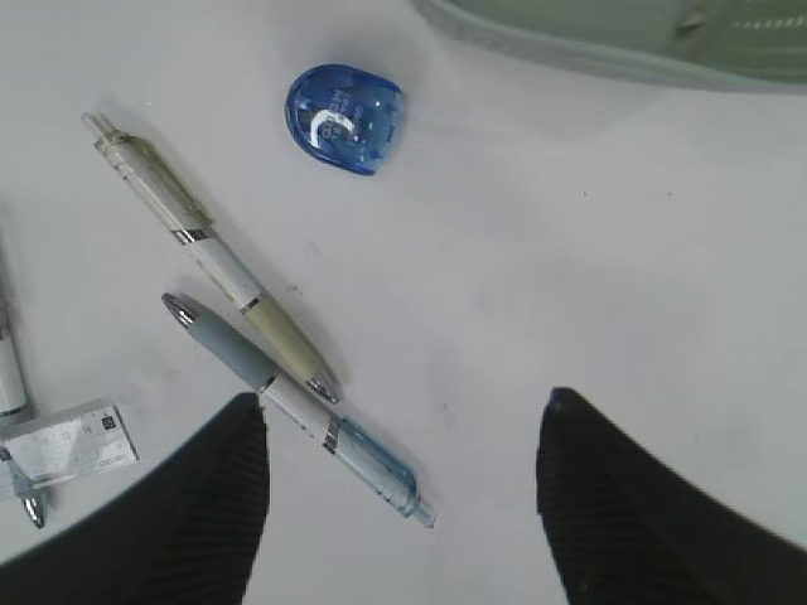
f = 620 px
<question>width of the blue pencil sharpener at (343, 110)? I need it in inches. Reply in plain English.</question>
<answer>A gripper closing on the blue pencil sharpener at (343, 110) needs an opening of about 1.6 in.</answer>
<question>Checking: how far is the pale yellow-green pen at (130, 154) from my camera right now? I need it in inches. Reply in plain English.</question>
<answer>The range from the camera to the pale yellow-green pen at (130, 154) is 9.4 in.</answer>
